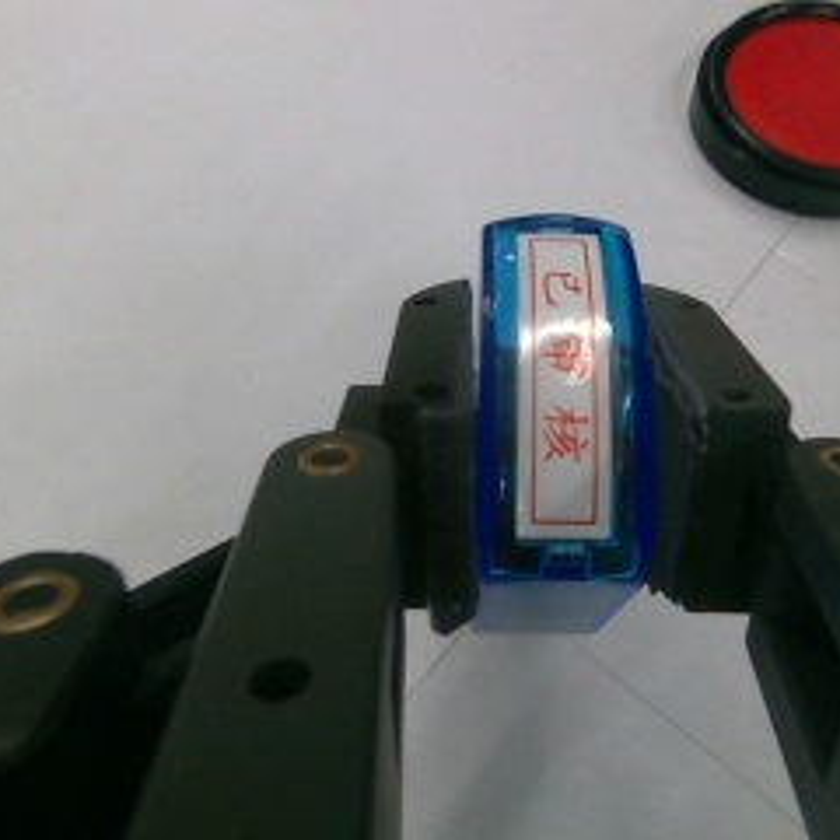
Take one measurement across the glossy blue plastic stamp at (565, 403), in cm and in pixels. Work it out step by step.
Physical size: about 6.2 cm
Edges: (565, 218), (565, 631)
Size in the image = 631 - 218 = 413 px
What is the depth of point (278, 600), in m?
0.060
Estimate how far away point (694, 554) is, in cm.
9.2
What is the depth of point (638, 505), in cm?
9.9
